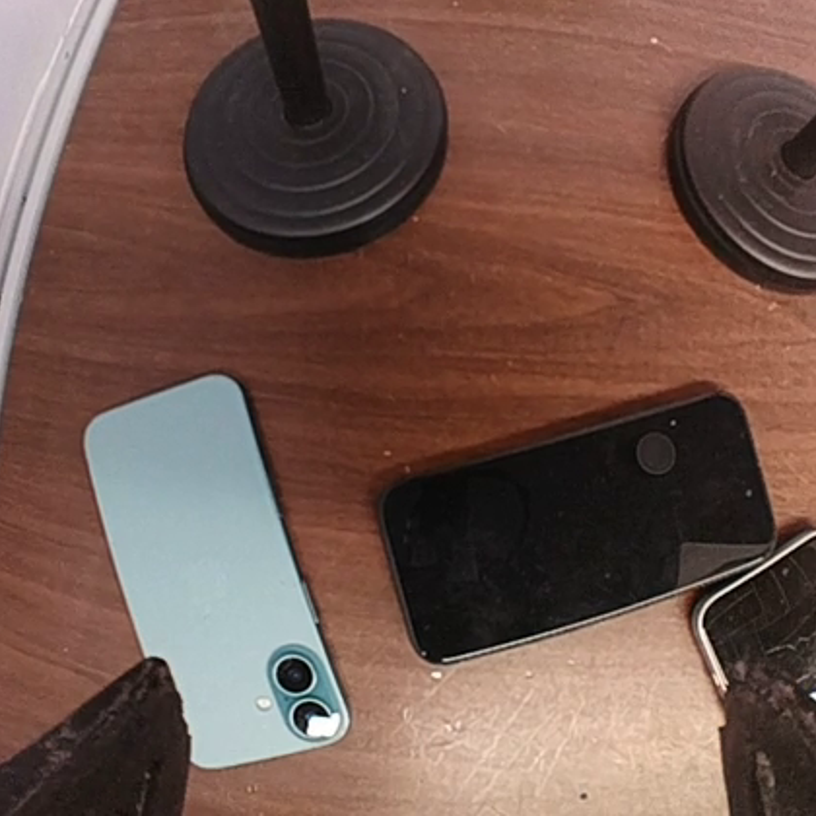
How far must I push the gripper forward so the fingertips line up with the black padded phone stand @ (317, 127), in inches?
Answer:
7.8
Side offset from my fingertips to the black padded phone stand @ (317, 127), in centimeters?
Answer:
5.5 left
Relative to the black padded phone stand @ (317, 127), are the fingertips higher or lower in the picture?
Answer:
lower
